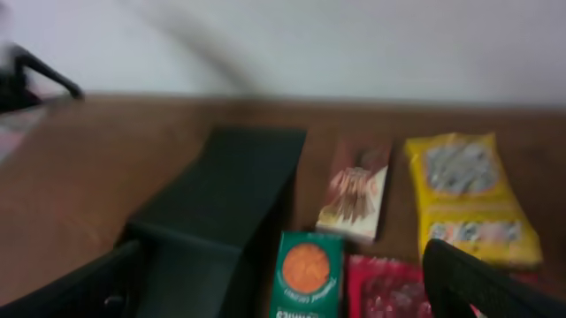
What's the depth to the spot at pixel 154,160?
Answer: That's 0.589m.
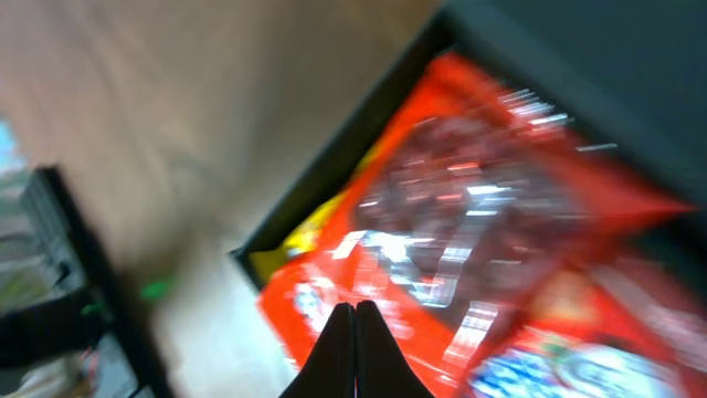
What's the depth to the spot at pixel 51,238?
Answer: That's 0.417m.
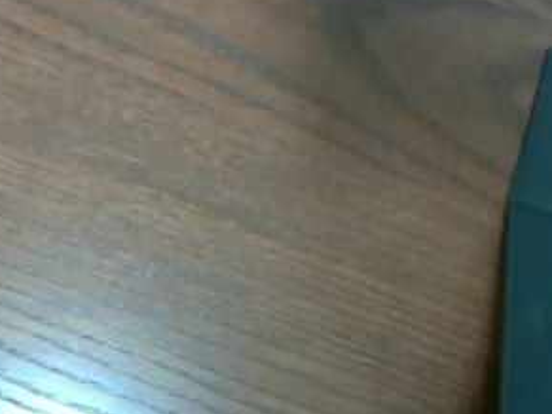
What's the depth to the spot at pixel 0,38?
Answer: That's 0.290m.
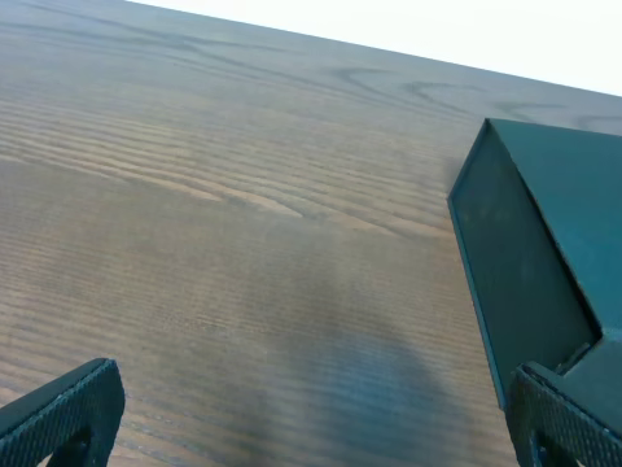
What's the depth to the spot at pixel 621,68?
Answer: That's 0.562m.
